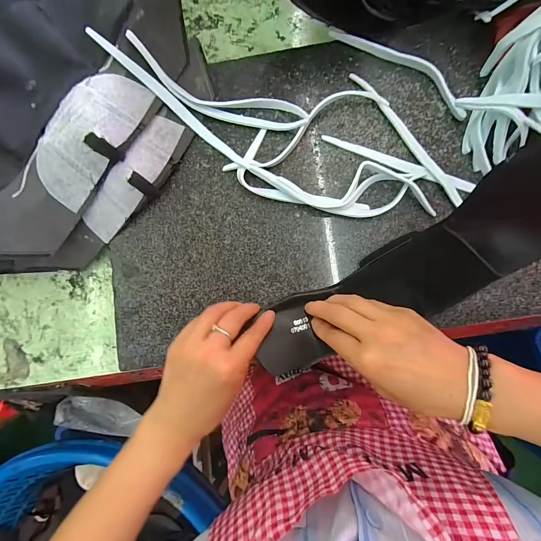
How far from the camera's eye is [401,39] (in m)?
0.33

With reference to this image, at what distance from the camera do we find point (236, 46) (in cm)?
38.1

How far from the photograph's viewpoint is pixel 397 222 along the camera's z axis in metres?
0.31

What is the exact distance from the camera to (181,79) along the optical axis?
0.33 metres

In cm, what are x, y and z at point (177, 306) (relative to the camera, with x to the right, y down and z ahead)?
(-10.2, 3.9, 32.2)

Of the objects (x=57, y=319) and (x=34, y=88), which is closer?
(x=34, y=88)

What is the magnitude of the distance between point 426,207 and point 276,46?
0.28 meters

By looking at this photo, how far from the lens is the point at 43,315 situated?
0.36 meters

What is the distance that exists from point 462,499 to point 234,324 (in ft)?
0.70

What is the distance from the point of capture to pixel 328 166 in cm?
32.6

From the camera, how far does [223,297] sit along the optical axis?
0.32m

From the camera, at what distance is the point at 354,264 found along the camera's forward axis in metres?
0.31

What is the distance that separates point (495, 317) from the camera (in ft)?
0.98

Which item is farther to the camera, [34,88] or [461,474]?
[34,88]

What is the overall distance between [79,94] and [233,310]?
0.25 metres

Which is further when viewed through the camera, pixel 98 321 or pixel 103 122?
pixel 98 321

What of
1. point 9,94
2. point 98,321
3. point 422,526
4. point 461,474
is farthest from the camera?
point 98,321

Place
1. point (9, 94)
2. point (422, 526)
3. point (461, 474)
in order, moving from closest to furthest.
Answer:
point (422, 526) < point (461, 474) < point (9, 94)

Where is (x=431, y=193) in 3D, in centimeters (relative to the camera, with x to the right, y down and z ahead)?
(17.2, -8.2, 31.4)

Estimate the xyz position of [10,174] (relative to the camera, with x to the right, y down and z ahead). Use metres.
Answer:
(-0.250, -0.093, 0.283)

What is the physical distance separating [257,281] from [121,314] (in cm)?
15.4

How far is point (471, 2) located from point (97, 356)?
0.57 metres

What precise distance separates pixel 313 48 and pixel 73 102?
0.856ft
